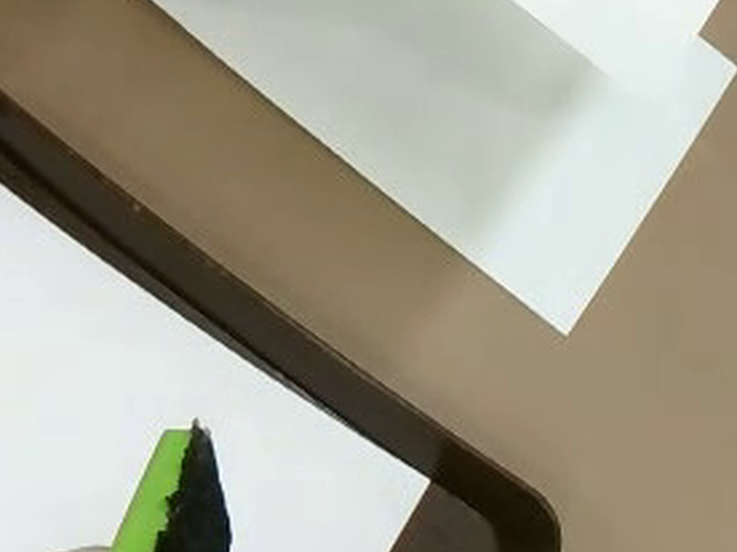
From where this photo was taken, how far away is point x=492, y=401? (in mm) 470 millimeters
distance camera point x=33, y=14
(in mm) 474 millimeters
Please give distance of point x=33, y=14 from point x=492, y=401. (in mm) 308 millimeters
